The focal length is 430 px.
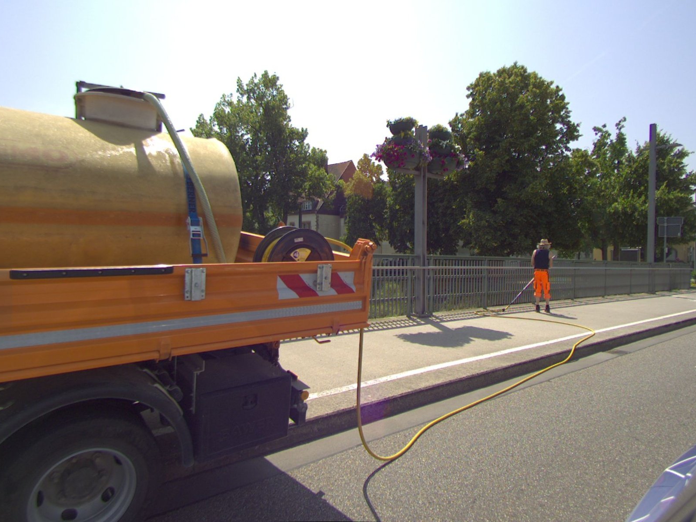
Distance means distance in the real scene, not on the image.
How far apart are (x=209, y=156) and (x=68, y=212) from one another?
0.90m

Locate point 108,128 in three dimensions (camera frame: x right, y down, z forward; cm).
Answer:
(-143, -76, 251)

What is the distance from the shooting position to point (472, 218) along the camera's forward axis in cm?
2841

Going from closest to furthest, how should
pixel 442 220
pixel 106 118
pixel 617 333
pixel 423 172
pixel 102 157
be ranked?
pixel 102 157 → pixel 106 118 → pixel 617 333 → pixel 423 172 → pixel 442 220

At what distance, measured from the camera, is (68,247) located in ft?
7.04

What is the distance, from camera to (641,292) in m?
18.2

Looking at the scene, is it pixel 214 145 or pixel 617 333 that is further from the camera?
pixel 617 333

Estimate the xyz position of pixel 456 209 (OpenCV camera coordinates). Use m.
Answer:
(8.35, -3.86, 33.57)

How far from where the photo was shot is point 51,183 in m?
2.06

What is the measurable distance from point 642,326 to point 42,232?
10.4 m

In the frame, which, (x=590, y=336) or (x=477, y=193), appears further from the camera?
(x=477, y=193)

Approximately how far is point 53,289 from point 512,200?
31087 mm

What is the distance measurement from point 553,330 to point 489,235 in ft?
66.3

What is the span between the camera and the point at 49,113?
2.40m

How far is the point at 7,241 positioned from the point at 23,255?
0.10 m

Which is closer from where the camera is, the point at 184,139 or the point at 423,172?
the point at 184,139

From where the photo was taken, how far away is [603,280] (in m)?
15.5

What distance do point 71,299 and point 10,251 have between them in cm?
53

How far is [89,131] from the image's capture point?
2.38 metres

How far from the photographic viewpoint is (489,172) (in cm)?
3002

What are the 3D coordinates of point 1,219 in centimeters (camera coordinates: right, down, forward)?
(-161, -18, 194)

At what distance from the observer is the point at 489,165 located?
99.9ft

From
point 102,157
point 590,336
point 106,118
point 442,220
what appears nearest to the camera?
point 102,157
